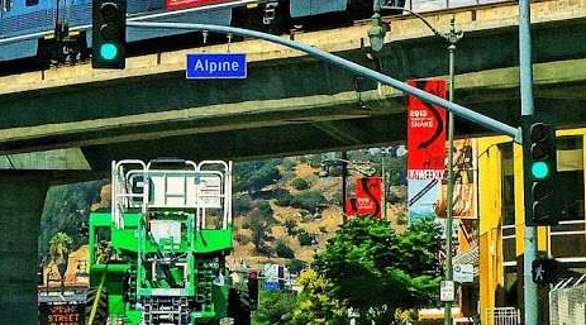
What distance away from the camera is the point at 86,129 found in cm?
4893

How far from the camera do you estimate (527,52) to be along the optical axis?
31019 millimetres

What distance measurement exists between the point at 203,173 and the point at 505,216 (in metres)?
40.9

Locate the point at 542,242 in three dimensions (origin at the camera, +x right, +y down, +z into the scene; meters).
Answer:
(8.48, 2.71, 61.74)

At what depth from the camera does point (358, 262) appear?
74480 millimetres

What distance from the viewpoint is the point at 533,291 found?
30.6m

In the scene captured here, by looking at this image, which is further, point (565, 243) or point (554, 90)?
point (565, 243)

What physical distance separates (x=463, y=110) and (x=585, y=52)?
11765 millimetres

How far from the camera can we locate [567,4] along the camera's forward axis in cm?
3976

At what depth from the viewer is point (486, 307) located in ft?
244

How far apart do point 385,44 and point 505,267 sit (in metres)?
27.2

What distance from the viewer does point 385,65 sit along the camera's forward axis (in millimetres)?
44049

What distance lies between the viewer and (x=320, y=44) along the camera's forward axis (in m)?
42.2

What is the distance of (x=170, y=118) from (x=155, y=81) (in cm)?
106

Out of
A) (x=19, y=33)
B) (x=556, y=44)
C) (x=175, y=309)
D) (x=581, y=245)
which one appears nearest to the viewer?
(x=175, y=309)

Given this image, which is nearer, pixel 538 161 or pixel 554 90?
pixel 538 161

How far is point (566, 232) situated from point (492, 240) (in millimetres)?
10426

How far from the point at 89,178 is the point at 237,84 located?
13.9 meters

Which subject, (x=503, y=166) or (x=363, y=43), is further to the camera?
(x=503, y=166)

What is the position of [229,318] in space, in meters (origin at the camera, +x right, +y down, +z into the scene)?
(-0.88, 2.17, 25.18)

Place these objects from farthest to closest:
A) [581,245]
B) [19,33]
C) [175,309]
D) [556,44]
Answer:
1. [581,245]
2. [19,33]
3. [556,44]
4. [175,309]

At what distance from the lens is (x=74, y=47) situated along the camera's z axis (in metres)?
49.8

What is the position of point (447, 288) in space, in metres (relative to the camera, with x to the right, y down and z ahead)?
(3.61, 2.96, 42.46)
